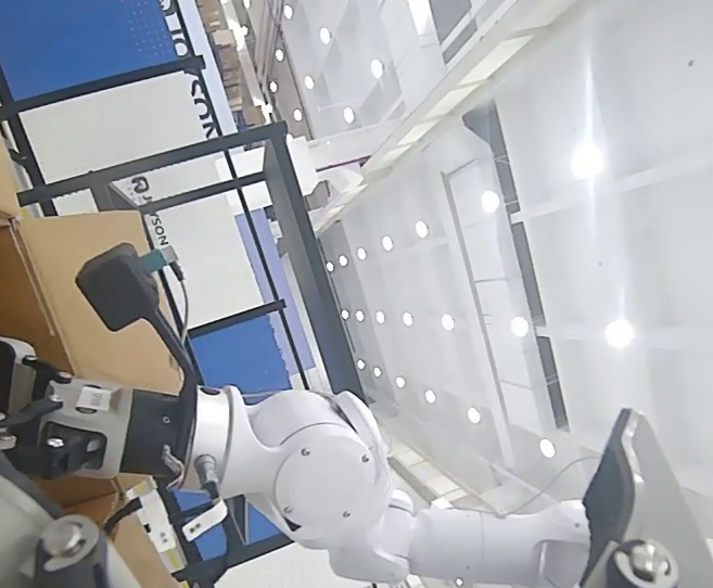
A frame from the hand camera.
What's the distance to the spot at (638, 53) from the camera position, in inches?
Looks like 182.6 inches.
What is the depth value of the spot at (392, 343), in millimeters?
Depth: 8433 millimeters.
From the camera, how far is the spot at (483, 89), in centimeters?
About 629.3 centimeters.
